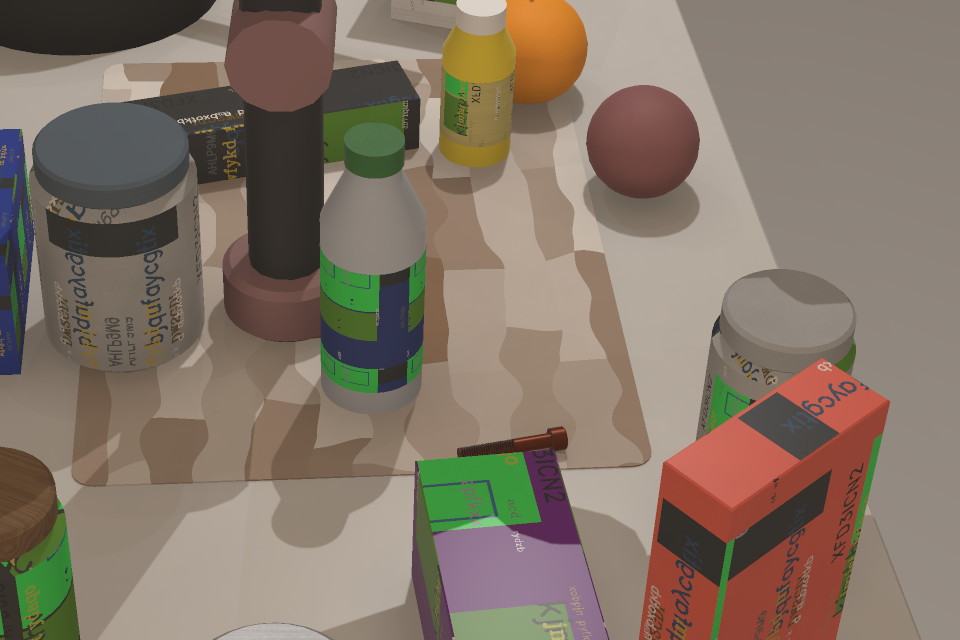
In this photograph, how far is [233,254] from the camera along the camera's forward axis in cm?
111.4

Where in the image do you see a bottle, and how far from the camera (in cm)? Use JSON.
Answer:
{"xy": [477, 85], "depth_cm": 121.3}

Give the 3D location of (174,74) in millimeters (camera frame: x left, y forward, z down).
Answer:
(199, 1317, -160)

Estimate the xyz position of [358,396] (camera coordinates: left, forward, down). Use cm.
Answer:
(6.4, 106.3, 4.0)

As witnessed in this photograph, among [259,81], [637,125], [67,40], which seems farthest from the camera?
[67,40]

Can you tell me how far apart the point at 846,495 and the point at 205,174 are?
518mm

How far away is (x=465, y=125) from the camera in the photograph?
1232 millimetres

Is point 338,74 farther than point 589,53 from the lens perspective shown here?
No

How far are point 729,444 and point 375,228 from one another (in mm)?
265

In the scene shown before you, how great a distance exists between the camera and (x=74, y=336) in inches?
42.12

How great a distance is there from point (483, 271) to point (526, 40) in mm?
174

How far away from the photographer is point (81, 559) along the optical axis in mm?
981

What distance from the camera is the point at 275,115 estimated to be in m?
1.032

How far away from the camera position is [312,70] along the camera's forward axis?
1.005 m

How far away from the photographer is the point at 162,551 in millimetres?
987

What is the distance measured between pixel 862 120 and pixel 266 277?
74.78 inches

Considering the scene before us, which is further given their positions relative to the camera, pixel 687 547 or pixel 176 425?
pixel 176 425

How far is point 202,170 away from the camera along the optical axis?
1.217 metres
